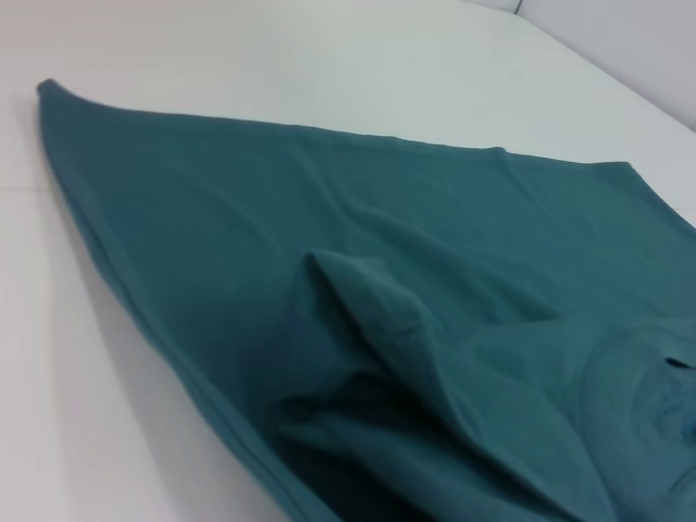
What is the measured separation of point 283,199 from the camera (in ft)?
1.380

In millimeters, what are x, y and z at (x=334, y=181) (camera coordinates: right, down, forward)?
(-5, -59, 460)

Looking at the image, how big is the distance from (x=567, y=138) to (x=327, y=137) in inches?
12.59

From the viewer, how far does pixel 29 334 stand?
273 mm

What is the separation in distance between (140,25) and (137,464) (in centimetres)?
45.5

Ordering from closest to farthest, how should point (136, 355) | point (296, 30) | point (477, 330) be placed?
point (136, 355)
point (477, 330)
point (296, 30)

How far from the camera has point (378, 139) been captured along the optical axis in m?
0.538

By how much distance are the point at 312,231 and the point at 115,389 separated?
17.1cm

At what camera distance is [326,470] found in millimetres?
269

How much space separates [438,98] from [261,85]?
0.682ft

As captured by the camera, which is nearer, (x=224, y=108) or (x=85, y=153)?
(x=85, y=153)

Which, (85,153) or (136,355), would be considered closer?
(136,355)

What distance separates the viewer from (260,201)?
0.411 m

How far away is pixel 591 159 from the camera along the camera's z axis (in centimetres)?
67.7

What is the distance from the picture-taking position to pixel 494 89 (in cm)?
76.8

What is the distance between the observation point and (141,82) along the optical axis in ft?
1.618

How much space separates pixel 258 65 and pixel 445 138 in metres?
0.180

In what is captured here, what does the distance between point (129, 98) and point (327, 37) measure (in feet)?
1.064

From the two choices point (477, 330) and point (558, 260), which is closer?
point (477, 330)

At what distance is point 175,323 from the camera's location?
304 millimetres

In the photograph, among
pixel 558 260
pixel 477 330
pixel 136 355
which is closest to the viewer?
pixel 136 355

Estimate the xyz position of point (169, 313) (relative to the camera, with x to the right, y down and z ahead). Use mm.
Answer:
(-80, 22, 308)

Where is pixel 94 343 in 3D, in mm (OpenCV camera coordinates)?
(-103, 32, 279)
